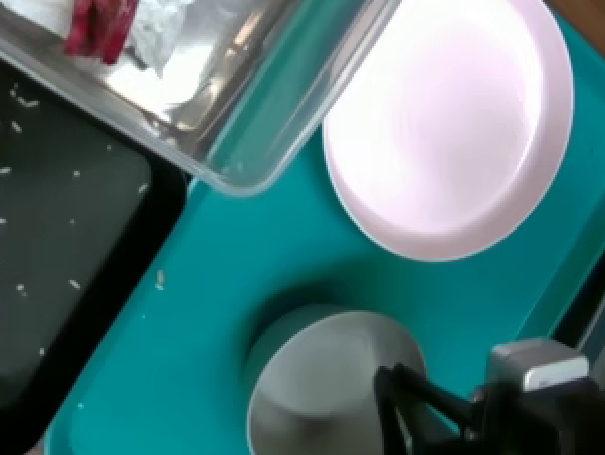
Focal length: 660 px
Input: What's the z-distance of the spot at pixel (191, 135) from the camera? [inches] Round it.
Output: Close to 14 inches.
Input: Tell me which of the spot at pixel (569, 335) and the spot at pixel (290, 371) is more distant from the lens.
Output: The spot at pixel (569, 335) is further.
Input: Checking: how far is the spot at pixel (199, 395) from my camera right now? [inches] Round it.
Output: The spot at pixel (199, 395) sits about 16 inches away.
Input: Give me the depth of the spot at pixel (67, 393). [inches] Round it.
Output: It's roughly 14 inches from the lens.
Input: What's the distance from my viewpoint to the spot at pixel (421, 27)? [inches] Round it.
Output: 16 inches from the camera.
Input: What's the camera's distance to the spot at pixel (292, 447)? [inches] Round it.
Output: About 17 inches from the camera.
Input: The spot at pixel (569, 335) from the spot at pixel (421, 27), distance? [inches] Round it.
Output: It comes to 10 inches.
